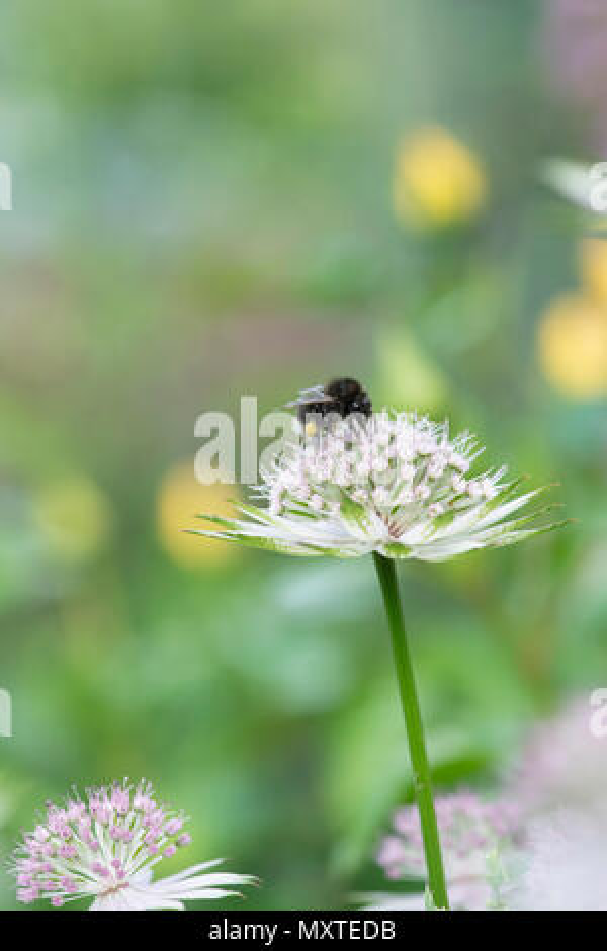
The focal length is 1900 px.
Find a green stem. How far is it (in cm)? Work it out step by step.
Position in the image: (413, 733)
Edge pixels: (381, 555), (442, 907)
Apparent span = sqrt((442 - 381)^2 + (907 - 555)^2) = 357 px
Actual span: about 4.0 cm
Depth = focal length * actual span / apparent span = 1900 * 4.0 / 357 = 21.3 cm
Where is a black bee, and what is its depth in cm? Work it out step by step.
Position in the image: (332, 401)
Edge pixels: (290, 405), (367, 395)
Apparent span = sqrt((367 - 290)^2 + (405 - 395)^2) = 78 px
Actual span: about 1.2 cm
Depth = focal length * actual span / apparent span = 1900 * 1.2 / 78 = 29.2 cm
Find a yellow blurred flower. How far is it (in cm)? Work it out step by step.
Position in the image: (438, 181)
Edge pixels: (421, 130), (450, 223)
Apparent span = sqrt((450 - 421)^2 + (223 - 130)^2) = 97 px
Actual span: about 3.0 cm
Depth = focal length * actual span / apparent span = 1900 * 3.0 / 97 = 58.8 cm
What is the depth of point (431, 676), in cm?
50.1
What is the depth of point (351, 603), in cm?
49.8
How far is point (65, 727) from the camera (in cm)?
59.1
